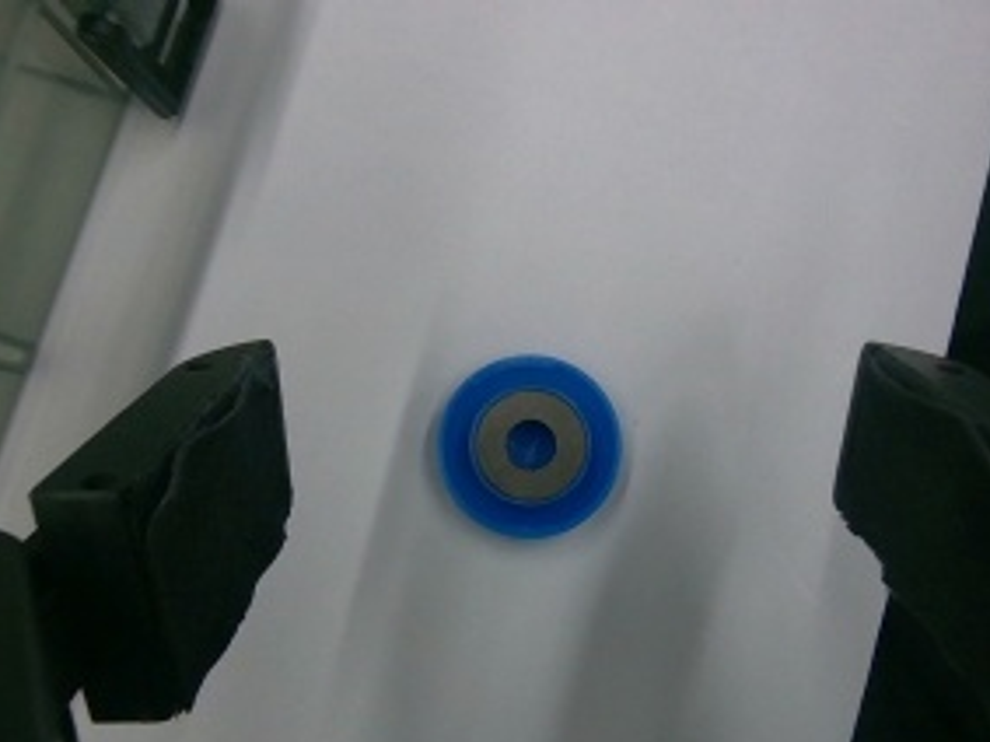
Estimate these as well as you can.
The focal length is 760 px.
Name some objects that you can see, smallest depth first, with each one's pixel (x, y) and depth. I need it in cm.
1. black plastic part: [155, 540]; 7.2 cm
2. black plastic part: [162, 71]; 12.0 cm
3. blue wheel with bearing: [529, 446]; 12.5 cm

